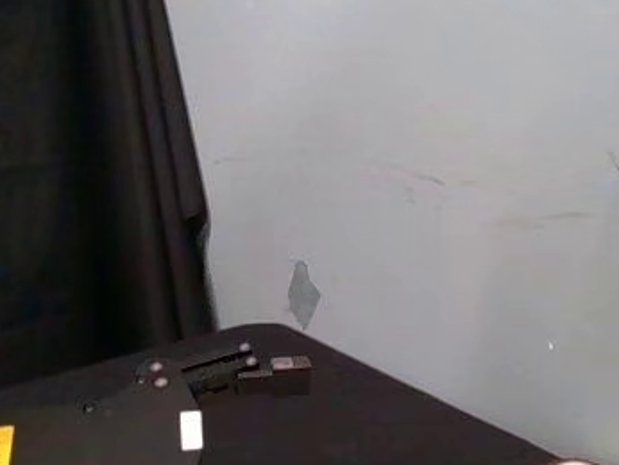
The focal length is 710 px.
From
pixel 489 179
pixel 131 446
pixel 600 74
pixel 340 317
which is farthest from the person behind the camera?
pixel 340 317

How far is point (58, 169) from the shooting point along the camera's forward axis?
83.7 centimetres

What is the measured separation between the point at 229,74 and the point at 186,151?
0.125 meters

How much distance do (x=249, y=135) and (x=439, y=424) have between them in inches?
15.21

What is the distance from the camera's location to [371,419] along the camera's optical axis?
518 millimetres

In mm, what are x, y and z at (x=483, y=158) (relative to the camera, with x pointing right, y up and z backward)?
(123, 52, -495)

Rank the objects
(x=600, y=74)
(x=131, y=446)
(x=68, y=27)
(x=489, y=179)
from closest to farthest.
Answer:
(x=131, y=446) < (x=600, y=74) < (x=489, y=179) < (x=68, y=27)

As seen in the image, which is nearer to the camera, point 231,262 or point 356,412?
point 356,412

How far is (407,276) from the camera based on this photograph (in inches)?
23.03

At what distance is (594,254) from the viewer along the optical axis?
0.433 m

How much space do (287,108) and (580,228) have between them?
33.6cm

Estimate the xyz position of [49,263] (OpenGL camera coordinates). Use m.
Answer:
(-0.301, -0.038, -0.839)

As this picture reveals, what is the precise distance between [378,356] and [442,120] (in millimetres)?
231

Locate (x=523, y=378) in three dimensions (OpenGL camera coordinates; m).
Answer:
(0.156, -0.106, -0.496)

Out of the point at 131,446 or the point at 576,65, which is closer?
the point at 131,446

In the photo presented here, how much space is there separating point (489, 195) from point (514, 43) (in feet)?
0.338

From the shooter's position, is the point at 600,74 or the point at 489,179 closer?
the point at 600,74

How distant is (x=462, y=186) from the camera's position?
0.515 m

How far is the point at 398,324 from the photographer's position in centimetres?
60.5

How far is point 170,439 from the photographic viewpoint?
269 mm

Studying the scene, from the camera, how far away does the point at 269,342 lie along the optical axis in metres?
0.698

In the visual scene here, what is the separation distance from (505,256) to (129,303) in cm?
52.5

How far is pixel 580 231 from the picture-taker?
439 mm
